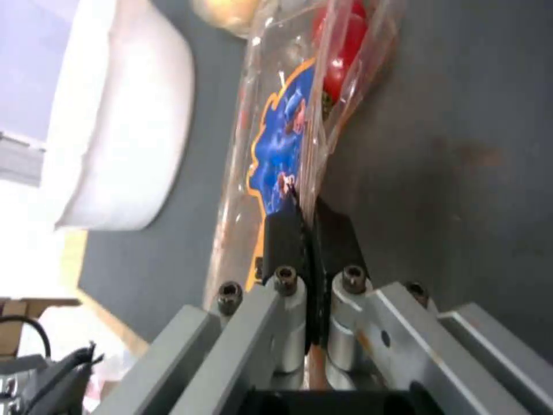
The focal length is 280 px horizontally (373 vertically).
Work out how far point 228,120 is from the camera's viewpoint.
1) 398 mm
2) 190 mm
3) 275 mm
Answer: 3
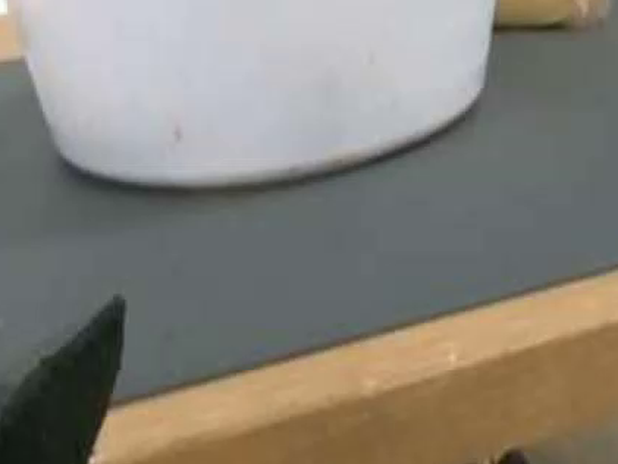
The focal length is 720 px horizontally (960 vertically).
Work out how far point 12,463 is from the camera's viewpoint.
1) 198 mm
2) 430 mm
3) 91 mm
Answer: 3
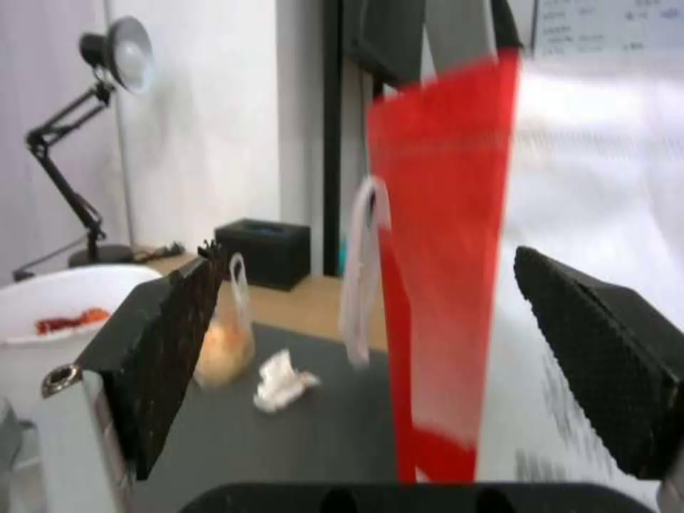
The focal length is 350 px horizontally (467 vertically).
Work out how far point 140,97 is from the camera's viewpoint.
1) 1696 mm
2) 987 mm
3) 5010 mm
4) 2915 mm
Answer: 2
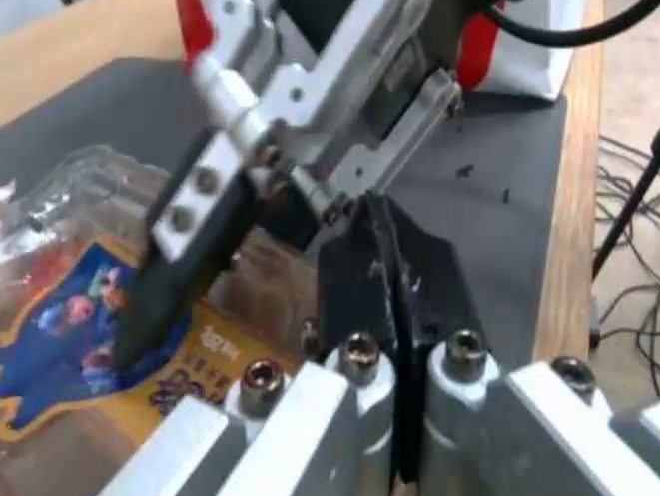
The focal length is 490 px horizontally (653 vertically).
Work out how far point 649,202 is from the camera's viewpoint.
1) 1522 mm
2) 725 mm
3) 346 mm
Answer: 1
